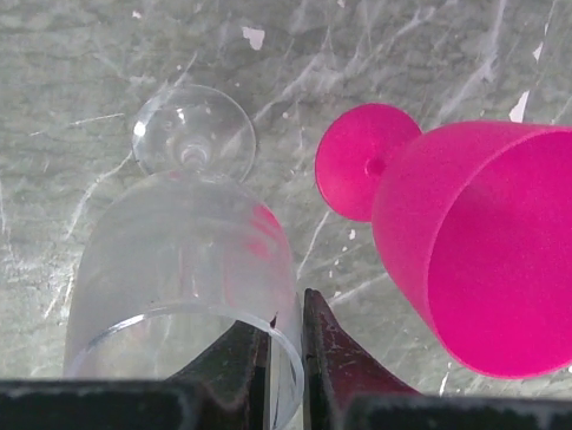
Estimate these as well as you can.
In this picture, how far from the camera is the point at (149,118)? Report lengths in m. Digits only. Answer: 0.265
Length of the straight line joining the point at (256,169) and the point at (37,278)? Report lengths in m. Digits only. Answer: 0.148
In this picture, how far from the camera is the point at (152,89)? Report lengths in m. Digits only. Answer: 0.261
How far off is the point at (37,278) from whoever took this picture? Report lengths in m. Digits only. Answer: 0.279
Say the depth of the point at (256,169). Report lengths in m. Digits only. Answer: 0.283
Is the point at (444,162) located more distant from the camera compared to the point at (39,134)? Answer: No.
